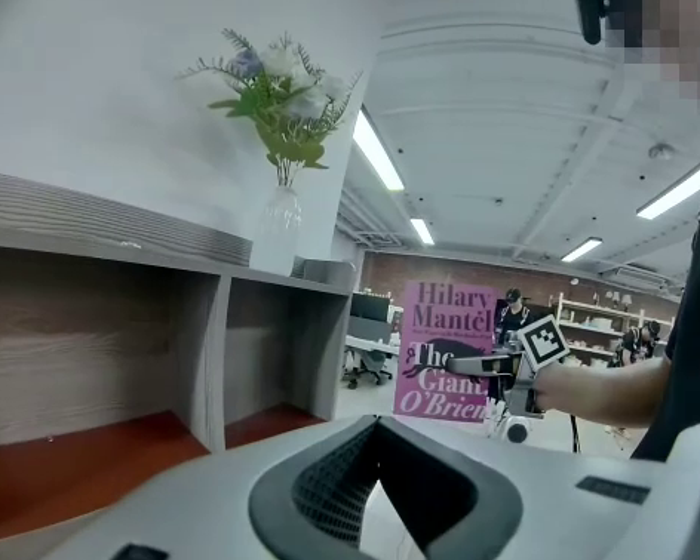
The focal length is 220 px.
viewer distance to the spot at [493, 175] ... 2.09 m
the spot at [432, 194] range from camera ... 2.84 m
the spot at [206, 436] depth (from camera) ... 0.20 m
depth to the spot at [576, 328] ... 2.81 m
